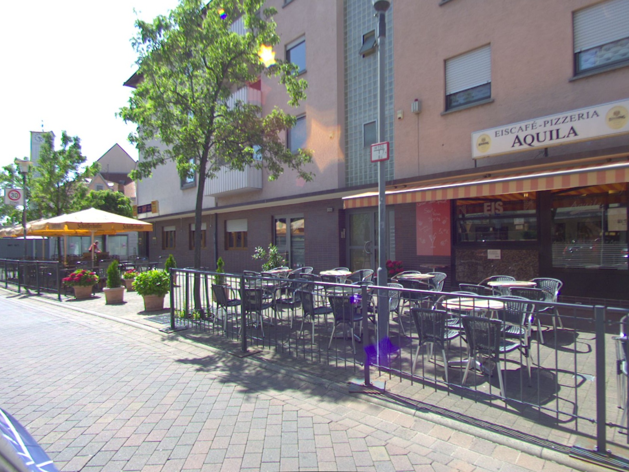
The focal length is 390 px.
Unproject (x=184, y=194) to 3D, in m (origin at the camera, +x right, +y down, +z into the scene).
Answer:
(-6.97, -2.19, 21.33)

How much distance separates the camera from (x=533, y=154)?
27.6 feet

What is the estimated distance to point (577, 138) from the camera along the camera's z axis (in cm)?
729

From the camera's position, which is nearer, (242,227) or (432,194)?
(432,194)

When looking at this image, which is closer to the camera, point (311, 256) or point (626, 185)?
point (626, 185)

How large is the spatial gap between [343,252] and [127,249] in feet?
97.8

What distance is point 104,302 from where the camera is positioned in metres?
9.86

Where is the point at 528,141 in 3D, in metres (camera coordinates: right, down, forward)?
(4.36, -1.86, 7.87)

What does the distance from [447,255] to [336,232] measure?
13.0ft

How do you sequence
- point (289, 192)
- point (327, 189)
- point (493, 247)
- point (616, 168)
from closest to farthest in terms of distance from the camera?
point (616, 168) → point (493, 247) → point (327, 189) → point (289, 192)

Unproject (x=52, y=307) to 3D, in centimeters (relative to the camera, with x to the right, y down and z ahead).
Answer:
(-643, 171, 981)

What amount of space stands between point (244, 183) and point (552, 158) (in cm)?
1101

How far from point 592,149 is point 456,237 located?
11.3 ft

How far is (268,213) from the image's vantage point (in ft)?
51.3

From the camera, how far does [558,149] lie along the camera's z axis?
808cm

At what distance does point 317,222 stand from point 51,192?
620 inches

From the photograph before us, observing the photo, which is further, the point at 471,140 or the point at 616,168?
the point at 471,140

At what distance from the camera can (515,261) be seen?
28.2 ft

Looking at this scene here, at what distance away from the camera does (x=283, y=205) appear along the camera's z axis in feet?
48.9

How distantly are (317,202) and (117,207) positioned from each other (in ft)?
60.5

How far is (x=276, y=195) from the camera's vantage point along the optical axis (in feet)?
50.1

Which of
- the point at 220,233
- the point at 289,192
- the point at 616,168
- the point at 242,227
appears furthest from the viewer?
the point at 220,233

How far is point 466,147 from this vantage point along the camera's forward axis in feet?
31.2
